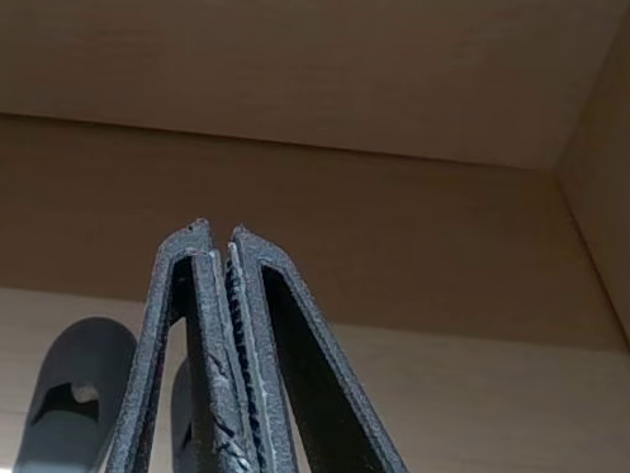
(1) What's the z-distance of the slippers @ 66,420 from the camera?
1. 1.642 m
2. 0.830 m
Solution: 2
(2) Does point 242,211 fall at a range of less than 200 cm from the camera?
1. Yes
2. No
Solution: 1
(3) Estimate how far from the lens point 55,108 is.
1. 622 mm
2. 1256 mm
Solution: 2
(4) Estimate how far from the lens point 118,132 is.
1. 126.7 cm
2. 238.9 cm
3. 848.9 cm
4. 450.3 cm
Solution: 1
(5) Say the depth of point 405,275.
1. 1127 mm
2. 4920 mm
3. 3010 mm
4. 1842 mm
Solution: 1
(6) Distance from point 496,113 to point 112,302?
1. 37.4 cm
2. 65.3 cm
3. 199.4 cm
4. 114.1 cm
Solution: 2
